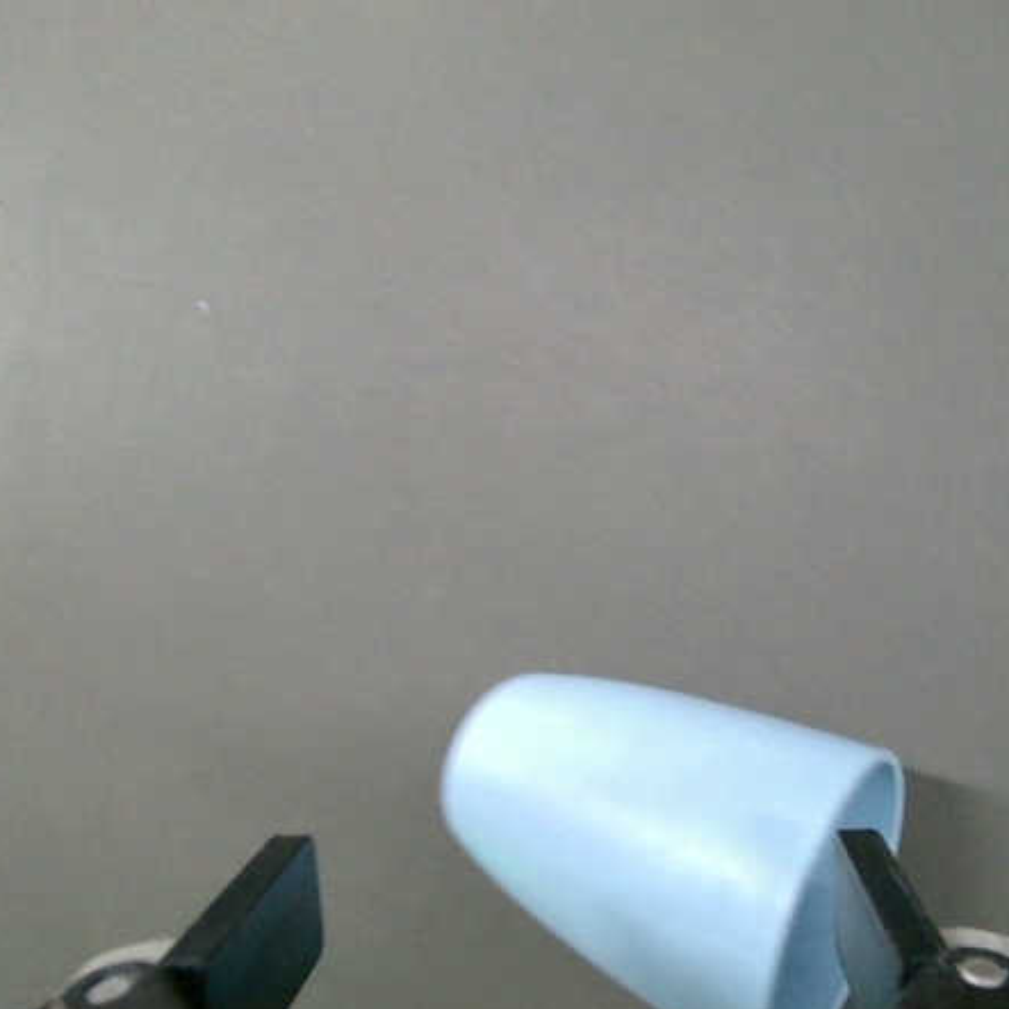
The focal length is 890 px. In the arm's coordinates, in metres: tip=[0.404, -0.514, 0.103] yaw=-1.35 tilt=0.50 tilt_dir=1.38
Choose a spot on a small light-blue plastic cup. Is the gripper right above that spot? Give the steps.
Small light-blue plastic cup: pixel (661, 825)
Spot straight below the gripper: (638, 861)
Gap right in the picture ≈ 0.005 m
Gap up in the picture ≈ 0.007 m
Picture right, in the arm's axes = (cos(yaw), sin(yaw)) = (cos(-1.35), sin(-1.35)) = (0.219, -0.976)
Picture up, in the arm's axes = (-sin(yaw), cos(yaw)) = (0.976, 0.219)
Move = gap right × picture right + gap up × picture up = 0.005 × (0.219, -0.976) + 0.007 × (0.976, 0.219) = (0.008, -0.003) m
Target = tip + move = (0.404, -0.514) + (0.008, -0.003) = (0.412, -0.517) m
Distance to move = √(0.008² + (-0.003)²) = 0.009 m
Lined up (within 0.02 m)? 0.009 < 0.02, so yes
